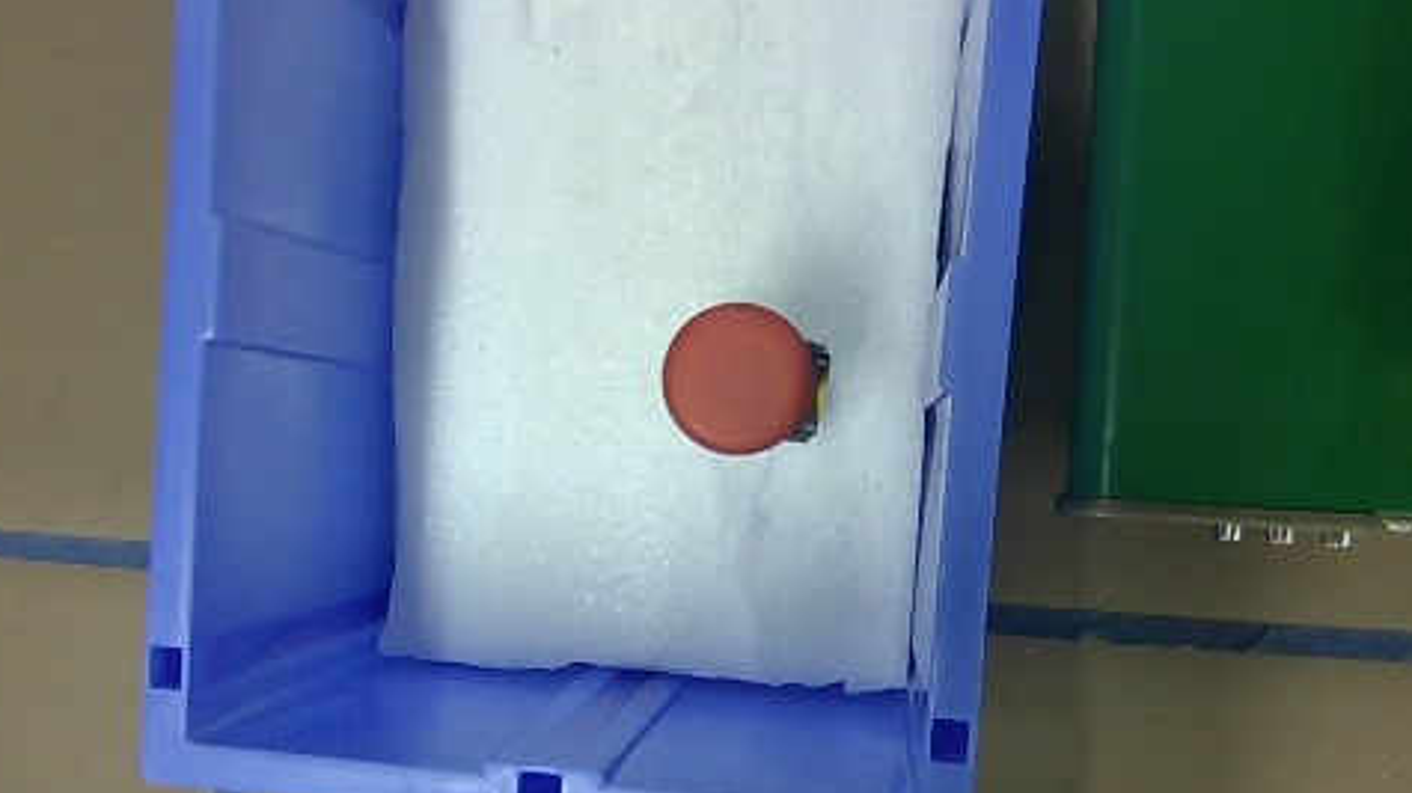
Prompt: How far back from the lens is the red button at [738, 366]? Don't use digits.
Response: three hundred forty-three millimetres

Prompt: How wide is the red button at [738, 366], so I know how far to open the claw? Don't use digits.
Response: thirty-eight millimetres

